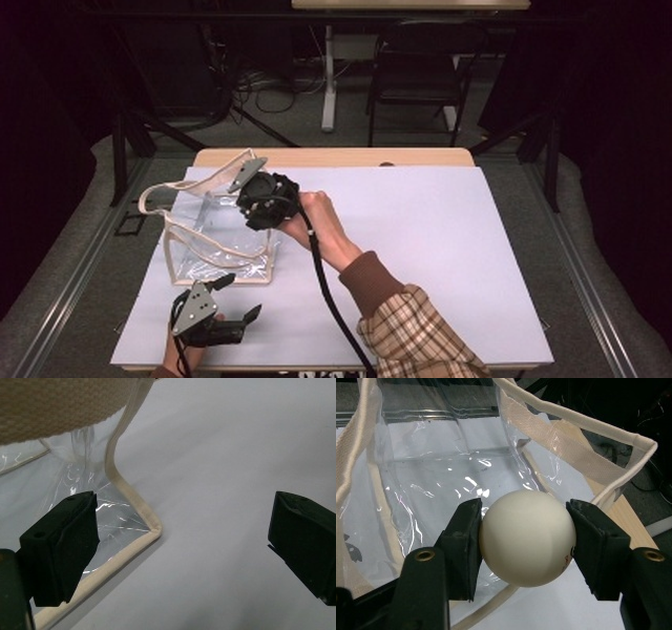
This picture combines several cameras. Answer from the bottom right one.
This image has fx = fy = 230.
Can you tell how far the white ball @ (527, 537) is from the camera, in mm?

82

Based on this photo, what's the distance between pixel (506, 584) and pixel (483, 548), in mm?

221

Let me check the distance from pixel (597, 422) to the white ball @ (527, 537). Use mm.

148

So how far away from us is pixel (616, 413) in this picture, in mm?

1395

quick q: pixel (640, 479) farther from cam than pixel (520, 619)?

Yep.

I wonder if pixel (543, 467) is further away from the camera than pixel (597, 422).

Yep.

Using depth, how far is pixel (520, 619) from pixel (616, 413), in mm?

1484

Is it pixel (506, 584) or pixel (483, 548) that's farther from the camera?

pixel (506, 584)

